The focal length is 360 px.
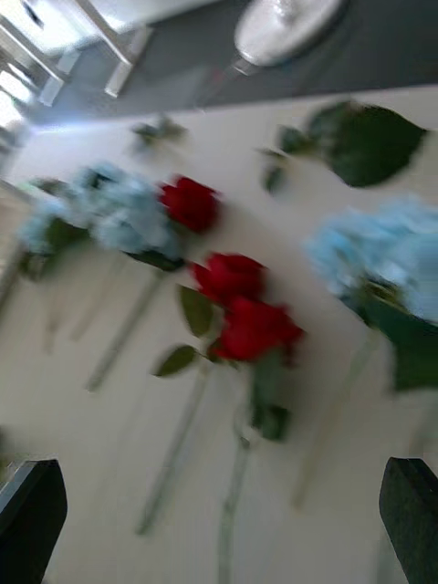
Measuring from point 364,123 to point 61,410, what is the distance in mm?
571

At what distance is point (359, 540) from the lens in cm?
29.4

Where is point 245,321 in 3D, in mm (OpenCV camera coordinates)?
(30, 28, 355)

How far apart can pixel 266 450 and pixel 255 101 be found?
5.731ft

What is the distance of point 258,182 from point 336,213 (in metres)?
0.13

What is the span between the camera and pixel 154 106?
221.9cm

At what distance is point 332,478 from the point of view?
32.0 cm

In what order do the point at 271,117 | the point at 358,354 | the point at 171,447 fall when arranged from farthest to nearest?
the point at 271,117, the point at 171,447, the point at 358,354

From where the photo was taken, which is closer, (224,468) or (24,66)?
(224,468)

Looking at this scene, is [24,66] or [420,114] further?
[24,66]

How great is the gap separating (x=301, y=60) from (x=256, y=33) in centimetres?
34.6

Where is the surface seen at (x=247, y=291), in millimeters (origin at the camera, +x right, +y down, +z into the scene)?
(36, -2, 392)

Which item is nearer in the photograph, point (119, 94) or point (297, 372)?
point (297, 372)

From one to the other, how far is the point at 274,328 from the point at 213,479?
178 mm

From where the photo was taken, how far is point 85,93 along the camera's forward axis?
289.5cm

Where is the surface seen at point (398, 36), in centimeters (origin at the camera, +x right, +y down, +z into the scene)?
(72.3, -101.0, 139.7)

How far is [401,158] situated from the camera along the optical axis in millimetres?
385

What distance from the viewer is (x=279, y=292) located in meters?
0.42

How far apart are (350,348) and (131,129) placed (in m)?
0.63

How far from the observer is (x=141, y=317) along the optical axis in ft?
1.73

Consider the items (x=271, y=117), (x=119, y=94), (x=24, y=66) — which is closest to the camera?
(x=271, y=117)

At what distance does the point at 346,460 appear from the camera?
31.9 cm

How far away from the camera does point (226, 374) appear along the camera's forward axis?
0.42 metres
